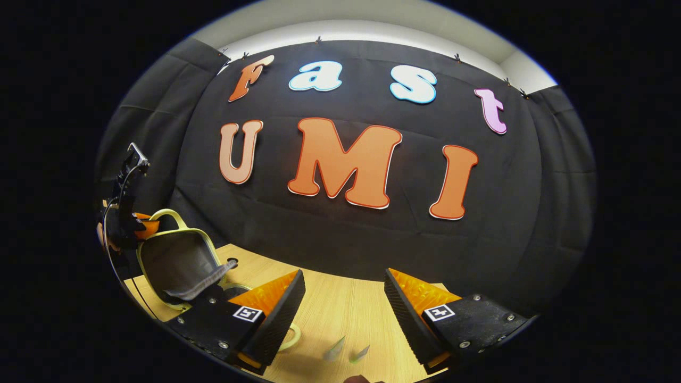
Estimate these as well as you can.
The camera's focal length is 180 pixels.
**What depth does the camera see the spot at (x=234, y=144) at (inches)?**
About 24.3 in from the camera.

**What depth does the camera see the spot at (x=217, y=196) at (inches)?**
About 26.1 in from the camera.

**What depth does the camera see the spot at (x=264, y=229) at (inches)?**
About 25.6 in from the camera.

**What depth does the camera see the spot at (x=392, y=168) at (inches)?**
About 21.3 in from the camera.

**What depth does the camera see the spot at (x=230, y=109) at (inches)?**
About 23.8 in from the camera.

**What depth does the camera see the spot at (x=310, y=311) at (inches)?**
About 16.4 in from the camera.

